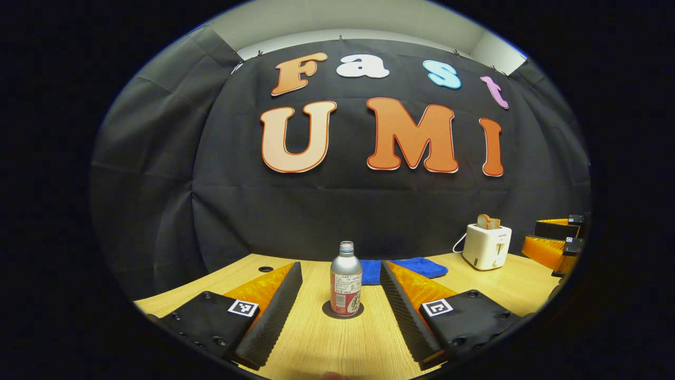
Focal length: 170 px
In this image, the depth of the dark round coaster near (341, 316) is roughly 243 mm.
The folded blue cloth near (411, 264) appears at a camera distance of 466 mm.
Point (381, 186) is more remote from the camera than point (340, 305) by 291 mm.
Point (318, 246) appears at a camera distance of 567 mm.
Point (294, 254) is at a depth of 571 mm.
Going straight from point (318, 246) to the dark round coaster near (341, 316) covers 337 mm.
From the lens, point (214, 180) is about 545 mm away.
